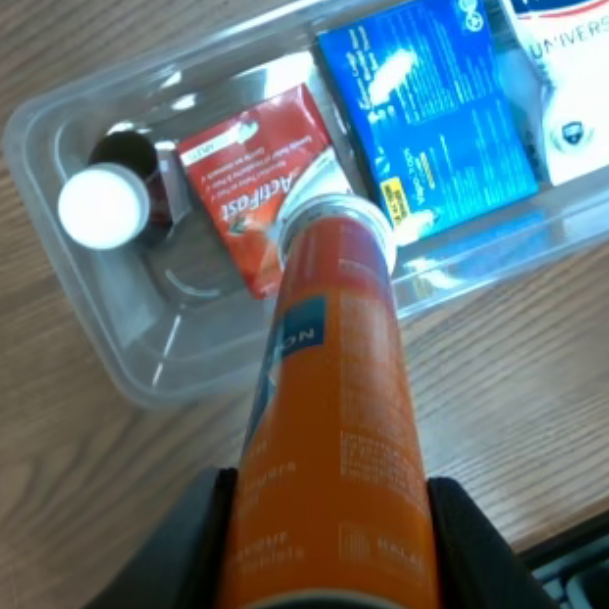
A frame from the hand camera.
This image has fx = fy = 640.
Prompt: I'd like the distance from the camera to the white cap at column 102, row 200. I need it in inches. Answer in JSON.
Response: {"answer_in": 9}

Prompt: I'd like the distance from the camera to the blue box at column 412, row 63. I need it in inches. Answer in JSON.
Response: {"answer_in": 12}

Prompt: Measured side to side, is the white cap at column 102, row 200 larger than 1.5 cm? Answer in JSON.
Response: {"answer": true}

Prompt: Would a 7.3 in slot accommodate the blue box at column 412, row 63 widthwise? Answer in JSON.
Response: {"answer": true}

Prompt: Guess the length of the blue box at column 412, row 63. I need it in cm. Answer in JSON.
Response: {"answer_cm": 11}

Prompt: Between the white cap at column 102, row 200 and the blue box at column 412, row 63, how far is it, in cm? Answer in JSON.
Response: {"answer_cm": 16}

